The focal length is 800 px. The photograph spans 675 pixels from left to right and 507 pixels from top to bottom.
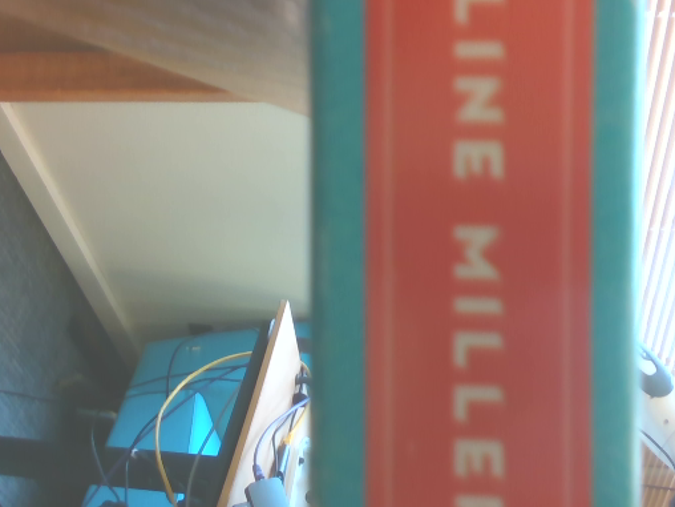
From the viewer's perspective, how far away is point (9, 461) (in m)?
1.464

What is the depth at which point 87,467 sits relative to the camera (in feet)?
4.607

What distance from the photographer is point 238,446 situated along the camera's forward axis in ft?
3.509

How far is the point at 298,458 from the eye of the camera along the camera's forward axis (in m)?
1.282

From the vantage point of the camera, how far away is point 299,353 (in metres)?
1.348

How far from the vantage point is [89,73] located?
369 millimetres

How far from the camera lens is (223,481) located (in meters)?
1.037

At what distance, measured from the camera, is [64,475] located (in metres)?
1.421

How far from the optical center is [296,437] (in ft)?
4.194
